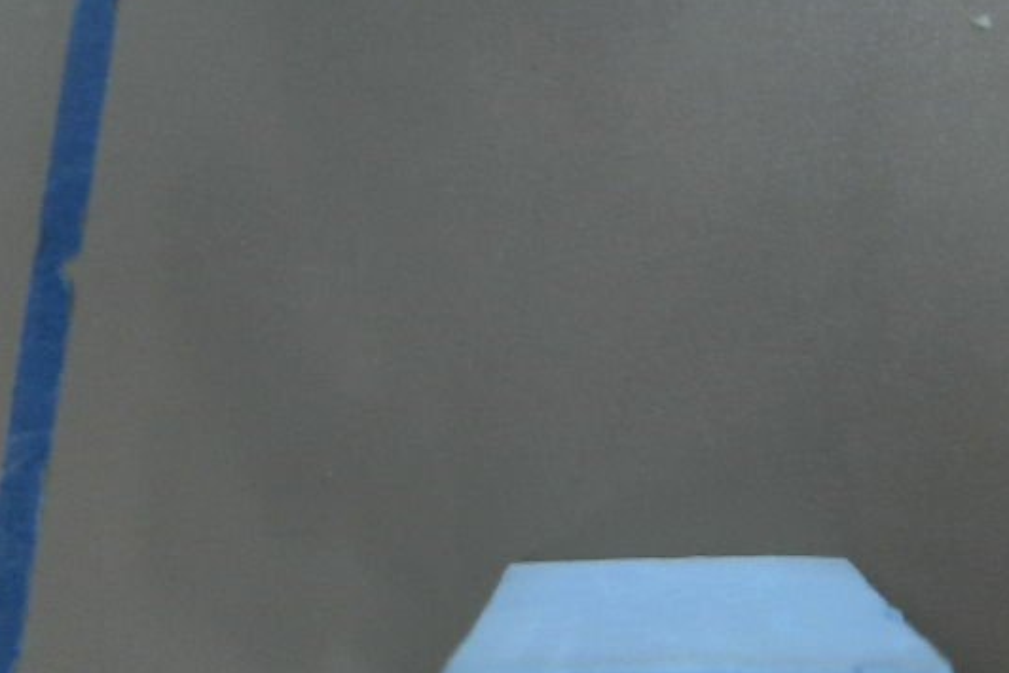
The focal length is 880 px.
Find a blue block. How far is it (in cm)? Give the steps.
Pixel: (632, 632)
Endpoints: (471, 632), (915, 632)
Span in pixels = 915 - 471 = 444 px
Physical span ~ 5.9 cm
Depth = focal length * physical span / span in pixels = 880 * 5.9 / 444 = 11.7 cm
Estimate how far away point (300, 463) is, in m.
0.175
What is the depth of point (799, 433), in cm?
16.6
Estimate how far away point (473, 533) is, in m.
0.170
